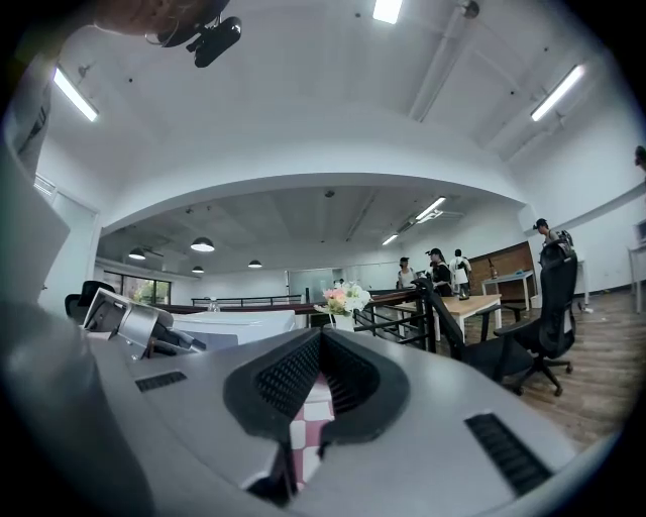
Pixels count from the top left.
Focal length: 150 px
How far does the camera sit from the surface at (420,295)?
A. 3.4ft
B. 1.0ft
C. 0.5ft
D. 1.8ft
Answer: A.
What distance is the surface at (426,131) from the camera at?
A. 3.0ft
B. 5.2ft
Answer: B.
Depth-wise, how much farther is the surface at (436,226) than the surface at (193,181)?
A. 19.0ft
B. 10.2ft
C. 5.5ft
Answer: B.
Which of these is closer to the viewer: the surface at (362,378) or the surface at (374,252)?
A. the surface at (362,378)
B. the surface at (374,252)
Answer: A.
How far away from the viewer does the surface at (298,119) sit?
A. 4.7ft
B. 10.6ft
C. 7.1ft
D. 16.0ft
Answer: A.
